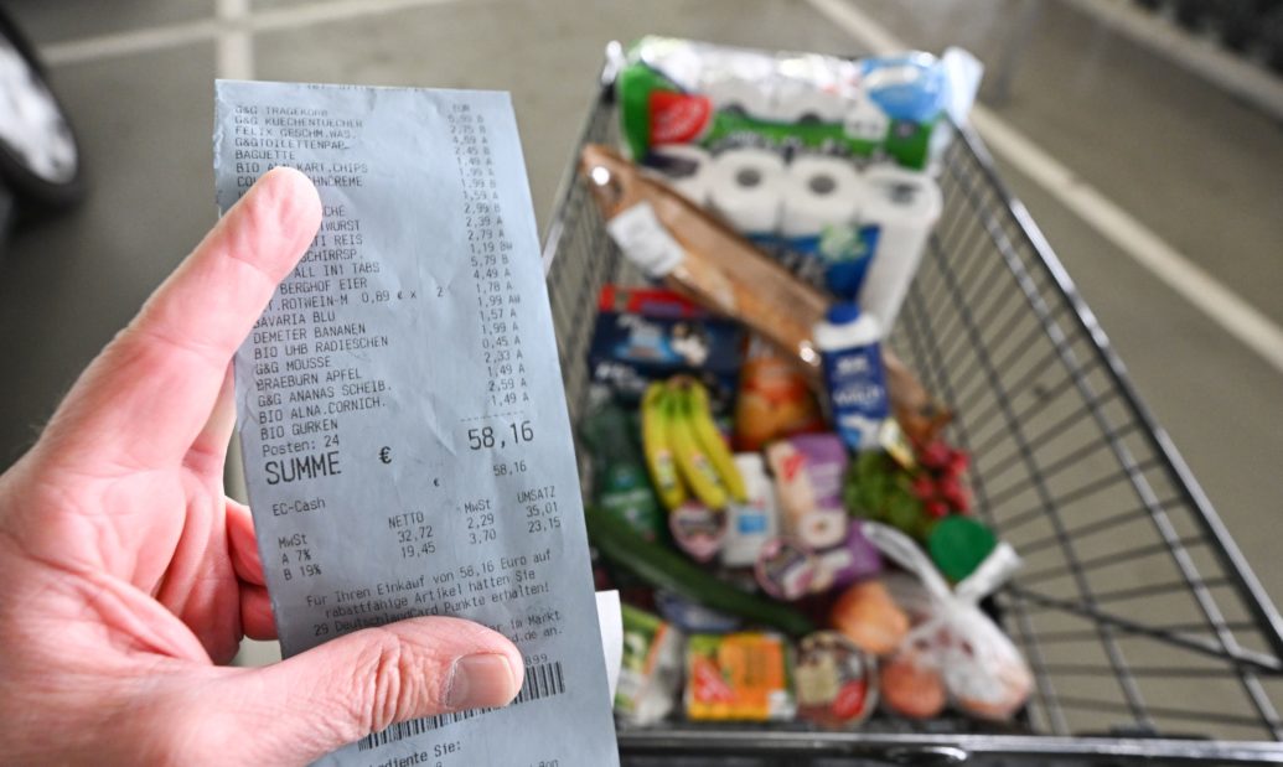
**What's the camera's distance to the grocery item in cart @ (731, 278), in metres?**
1.104 metres

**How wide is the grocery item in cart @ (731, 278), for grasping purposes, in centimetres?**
9.5 centimetres

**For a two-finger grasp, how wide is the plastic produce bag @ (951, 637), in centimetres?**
18.5 centimetres

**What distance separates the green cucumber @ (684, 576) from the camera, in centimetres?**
99.7 centimetres

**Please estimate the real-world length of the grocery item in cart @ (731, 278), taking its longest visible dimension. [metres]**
0.559 metres

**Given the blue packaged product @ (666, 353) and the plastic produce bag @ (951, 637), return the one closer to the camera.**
The plastic produce bag

